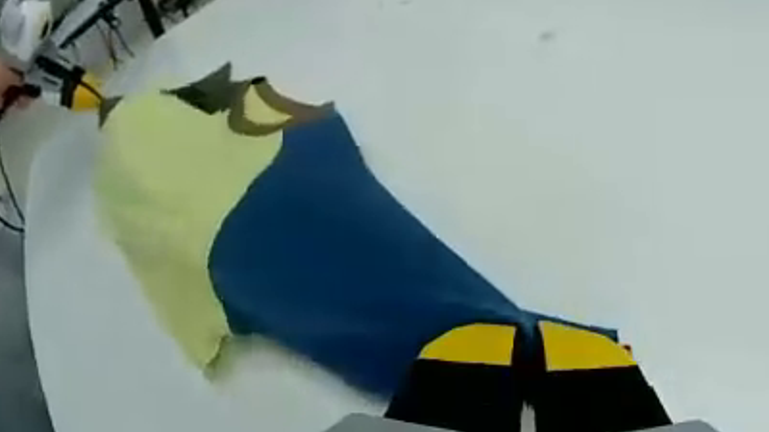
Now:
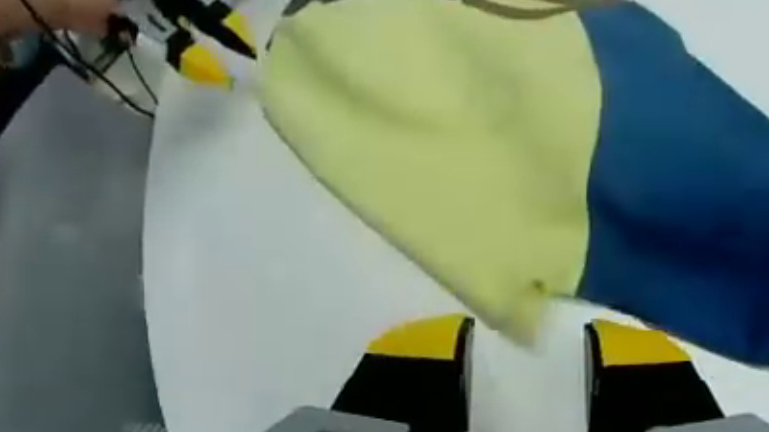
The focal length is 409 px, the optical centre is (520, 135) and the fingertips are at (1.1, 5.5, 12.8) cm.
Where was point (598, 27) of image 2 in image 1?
[288, 147]
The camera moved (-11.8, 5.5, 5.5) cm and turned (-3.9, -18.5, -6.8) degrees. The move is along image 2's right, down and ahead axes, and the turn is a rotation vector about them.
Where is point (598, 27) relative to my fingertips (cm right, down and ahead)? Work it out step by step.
Match in image 1: (288, 147)
Lens distortion: too large to triangulate
Estimated depth ≈ 24.9 cm
Right of the camera ≈ 5.0 cm
Down from the camera ≈ -6.8 cm
Offset = (right, down, depth) - fingertips = (5.0, -6.8, 24.9) - (1.1, 5.5, 12.8) = (3.9, -12.3, 12.1) cm
Between the fingers? no
